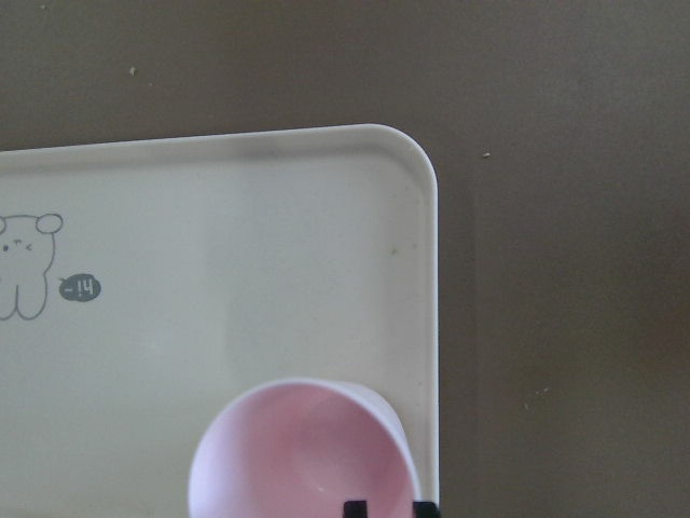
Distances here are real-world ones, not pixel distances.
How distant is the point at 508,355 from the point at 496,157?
9.3 cm

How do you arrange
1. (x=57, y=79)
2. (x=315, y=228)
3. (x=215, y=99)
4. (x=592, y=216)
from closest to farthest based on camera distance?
(x=592, y=216), (x=315, y=228), (x=215, y=99), (x=57, y=79)

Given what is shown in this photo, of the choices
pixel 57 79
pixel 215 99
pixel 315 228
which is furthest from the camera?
pixel 57 79

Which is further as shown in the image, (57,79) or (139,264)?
(57,79)

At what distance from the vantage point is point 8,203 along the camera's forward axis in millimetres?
303

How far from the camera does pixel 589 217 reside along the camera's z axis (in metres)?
0.226

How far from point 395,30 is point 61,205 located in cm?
21.4

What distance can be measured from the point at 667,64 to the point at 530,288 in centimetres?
11.8

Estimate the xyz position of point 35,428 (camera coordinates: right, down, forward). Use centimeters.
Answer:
(-18.0, 9.9, 28.6)

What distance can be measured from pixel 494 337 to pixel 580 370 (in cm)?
3.9

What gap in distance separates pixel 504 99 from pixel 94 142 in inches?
9.07

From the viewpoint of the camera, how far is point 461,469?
0.756 ft

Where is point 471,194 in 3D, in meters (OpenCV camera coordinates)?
(0.060, -0.030, 0.239)

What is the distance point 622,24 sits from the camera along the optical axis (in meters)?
0.229

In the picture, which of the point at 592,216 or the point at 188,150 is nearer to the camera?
the point at 592,216

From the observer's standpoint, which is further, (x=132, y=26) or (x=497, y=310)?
(x=132, y=26)

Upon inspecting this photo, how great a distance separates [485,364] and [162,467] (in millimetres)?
178

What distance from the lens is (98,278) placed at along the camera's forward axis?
0.930 feet

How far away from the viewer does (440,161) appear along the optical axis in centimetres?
24.4

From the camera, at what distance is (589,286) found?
0.224 metres

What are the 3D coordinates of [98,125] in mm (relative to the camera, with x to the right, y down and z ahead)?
(-146, -78, 293)

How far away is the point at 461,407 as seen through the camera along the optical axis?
9.16 inches

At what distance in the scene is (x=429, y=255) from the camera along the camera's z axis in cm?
23.9
